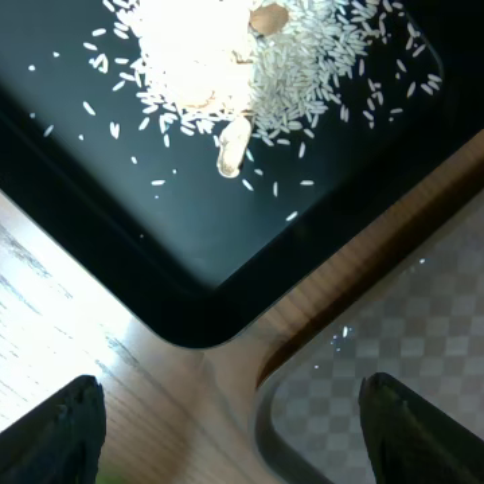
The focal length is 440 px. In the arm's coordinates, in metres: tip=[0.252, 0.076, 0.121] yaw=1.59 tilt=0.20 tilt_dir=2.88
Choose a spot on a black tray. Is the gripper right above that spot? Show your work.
Black tray: at (196, 254)
Going straight down, the gripper lands at: (213, 242)
Error right in the image ≈ -0.008 m
Error up in the image ≈ -0.007 m
Image right, in the arm's axes = (cos(yaw), sin(yaw)) = (cos(1.59), sin(1.59)) = (-0.019, 1.000)
Image up, in the arm's axes = (-sin(yaw), cos(yaw)) = (-1.000, -0.019)
Move = error right · image right + error up · image up = -0.008 · (-0.019, 1.000) + (-0.007) · (-1.000, -0.019) = (0.007, -0.008) m
New position = tip + move = (0.252, 0.076) + (0.007, -0.008) = (0.259, 0.068) m
Distance to move = √(0.007² + (-0.008)²) = 0.011 m
Lined up (within 0.02 m)? 0.011 < 0.02, so yes
